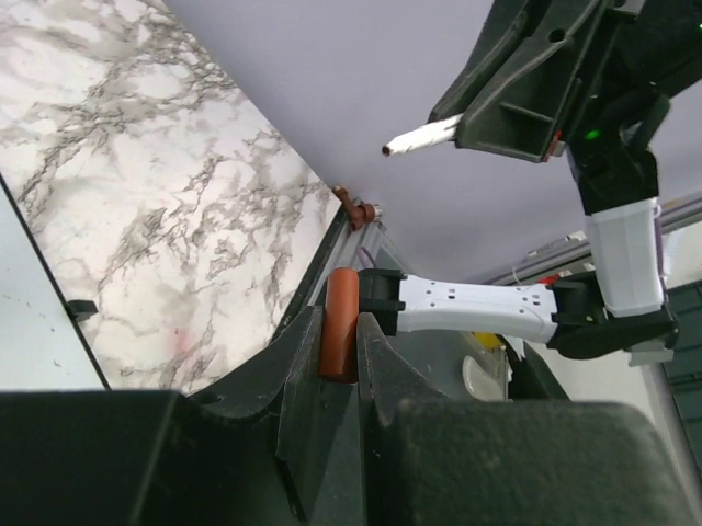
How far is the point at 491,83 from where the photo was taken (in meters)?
0.210

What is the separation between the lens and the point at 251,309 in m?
0.565

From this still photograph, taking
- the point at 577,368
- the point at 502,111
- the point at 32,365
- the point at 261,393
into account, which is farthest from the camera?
the point at 577,368

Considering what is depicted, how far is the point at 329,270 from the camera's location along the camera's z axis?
2.345 ft

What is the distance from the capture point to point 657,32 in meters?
0.270

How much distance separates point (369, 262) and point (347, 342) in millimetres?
663

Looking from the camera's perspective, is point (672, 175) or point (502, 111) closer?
point (502, 111)

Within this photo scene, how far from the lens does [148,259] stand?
485mm

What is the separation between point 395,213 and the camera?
2.774ft

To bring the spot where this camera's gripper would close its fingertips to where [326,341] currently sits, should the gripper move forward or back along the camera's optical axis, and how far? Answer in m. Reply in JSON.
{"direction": "back", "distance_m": 0.019}

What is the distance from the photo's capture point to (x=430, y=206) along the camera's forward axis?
0.819 meters

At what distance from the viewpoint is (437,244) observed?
2.870 feet

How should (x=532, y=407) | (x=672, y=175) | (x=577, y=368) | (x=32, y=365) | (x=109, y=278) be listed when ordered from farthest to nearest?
(x=577, y=368) > (x=672, y=175) > (x=109, y=278) > (x=32, y=365) > (x=532, y=407)

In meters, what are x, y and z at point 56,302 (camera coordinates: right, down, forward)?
(-0.260, 0.030, 0.371)

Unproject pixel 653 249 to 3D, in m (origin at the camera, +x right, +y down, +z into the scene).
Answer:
(0.288, -0.018, 0.409)

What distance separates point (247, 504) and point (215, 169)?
605mm

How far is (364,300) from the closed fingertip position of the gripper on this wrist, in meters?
0.393

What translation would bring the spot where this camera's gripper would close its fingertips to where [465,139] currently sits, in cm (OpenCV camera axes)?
(5.9, -8.0, 5.4)

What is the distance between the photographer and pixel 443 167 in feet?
2.493

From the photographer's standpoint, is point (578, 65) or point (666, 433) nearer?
point (578, 65)

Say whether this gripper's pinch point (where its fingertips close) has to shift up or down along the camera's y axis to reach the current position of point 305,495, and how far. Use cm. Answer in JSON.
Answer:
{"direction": "down", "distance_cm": 3.6}

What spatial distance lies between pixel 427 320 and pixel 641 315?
23.8 centimetres

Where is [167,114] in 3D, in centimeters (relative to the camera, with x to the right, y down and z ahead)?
(-25.5, -21.0, 58.1)

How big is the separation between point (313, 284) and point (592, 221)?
404 mm

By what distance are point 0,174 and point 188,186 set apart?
204mm

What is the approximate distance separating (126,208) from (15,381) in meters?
0.238

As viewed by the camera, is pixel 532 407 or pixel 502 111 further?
pixel 502 111
